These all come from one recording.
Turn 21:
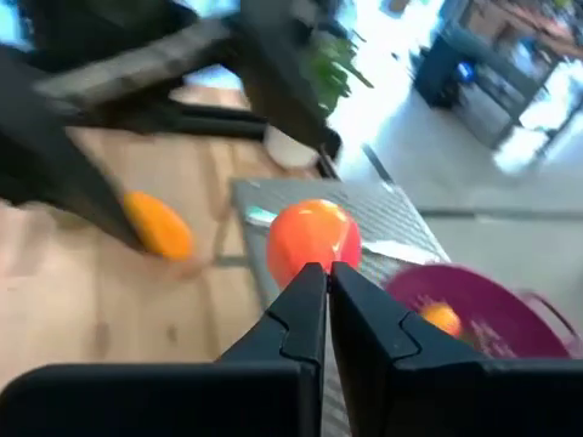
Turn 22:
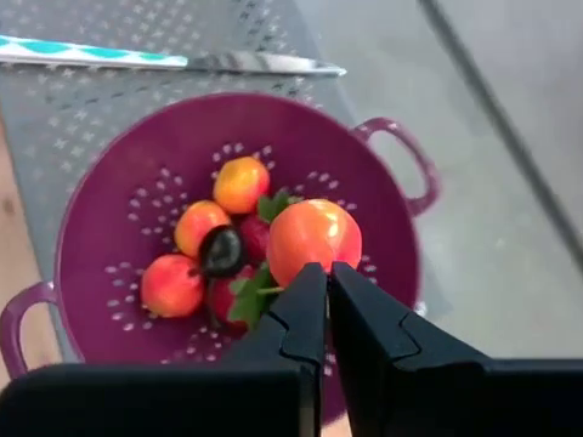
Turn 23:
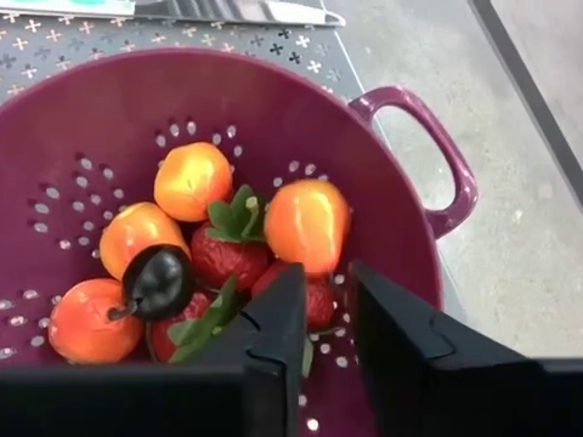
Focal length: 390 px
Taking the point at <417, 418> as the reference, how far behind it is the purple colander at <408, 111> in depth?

2.6 inches more distance.

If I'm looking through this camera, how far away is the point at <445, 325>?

Roughly 2.7 inches from the viewpoint.

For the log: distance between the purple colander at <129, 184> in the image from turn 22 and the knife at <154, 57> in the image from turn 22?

That's roughly 4.6 inches.

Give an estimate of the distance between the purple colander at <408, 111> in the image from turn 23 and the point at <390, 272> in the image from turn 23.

~2.1 inches

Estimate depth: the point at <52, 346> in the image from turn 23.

It's 5.5 inches away.

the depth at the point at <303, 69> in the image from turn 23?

It's about 8.2 inches away.

